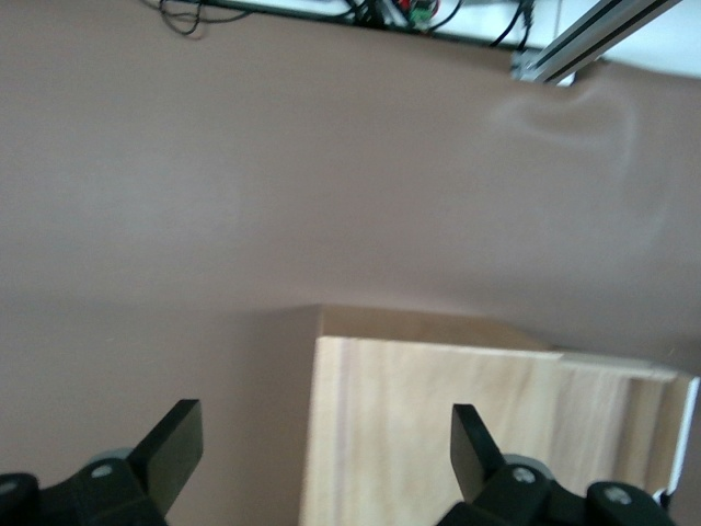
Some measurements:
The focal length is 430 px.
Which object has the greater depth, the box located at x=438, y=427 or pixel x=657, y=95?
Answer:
Pixel x=657, y=95.
